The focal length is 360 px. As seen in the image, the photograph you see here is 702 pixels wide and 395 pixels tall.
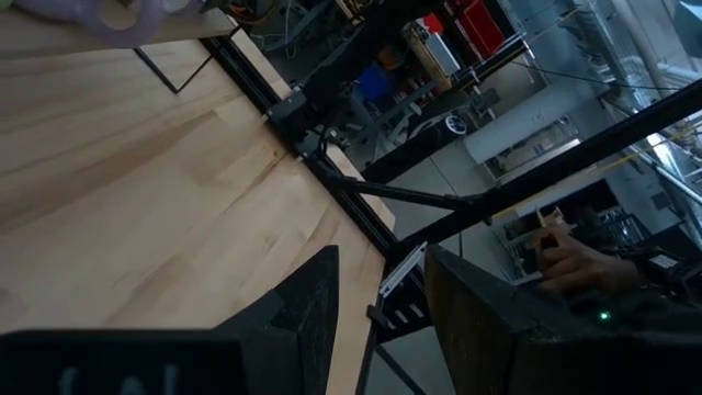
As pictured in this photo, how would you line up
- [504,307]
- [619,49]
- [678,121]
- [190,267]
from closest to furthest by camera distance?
[504,307], [190,267], [678,121], [619,49]

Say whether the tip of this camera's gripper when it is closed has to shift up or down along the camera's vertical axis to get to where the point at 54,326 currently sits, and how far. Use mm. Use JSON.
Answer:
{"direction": "down", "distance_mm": 90}

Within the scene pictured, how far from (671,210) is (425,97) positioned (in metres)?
3.996

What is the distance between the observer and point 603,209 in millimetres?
5030

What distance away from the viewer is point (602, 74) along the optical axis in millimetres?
4877

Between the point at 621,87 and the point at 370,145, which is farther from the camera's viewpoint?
the point at 621,87

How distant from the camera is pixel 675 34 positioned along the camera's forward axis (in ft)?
11.677

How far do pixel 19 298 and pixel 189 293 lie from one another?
0.496 feet

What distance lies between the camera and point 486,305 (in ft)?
0.220

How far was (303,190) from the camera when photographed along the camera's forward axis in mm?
707

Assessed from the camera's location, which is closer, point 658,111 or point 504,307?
point 504,307

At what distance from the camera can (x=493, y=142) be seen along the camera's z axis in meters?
5.603

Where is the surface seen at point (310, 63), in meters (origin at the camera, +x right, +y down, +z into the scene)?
(-0.394, -1.286, 3.310)

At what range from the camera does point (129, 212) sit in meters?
0.408

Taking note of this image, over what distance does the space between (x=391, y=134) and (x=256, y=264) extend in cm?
274.4

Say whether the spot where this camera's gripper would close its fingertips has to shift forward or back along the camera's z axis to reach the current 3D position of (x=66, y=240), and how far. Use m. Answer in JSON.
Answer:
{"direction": "forward", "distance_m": 0.234}

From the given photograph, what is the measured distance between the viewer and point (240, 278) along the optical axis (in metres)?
0.486

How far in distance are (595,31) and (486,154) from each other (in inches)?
82.39

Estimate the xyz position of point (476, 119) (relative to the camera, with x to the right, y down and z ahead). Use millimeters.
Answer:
(1924, -1277, 5531)

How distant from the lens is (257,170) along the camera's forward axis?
625 mm

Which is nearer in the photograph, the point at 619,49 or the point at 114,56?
the point at 114,56

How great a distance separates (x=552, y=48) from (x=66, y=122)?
579.4cm

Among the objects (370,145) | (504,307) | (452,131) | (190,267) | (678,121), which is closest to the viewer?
(504,307)

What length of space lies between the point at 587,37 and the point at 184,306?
5935mm

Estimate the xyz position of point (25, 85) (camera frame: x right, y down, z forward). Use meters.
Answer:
(-0.358, -0.127, 0.385)

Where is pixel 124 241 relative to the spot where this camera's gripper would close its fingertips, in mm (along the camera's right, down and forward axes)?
(-261, 26, 277)

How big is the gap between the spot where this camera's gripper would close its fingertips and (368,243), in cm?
70.3
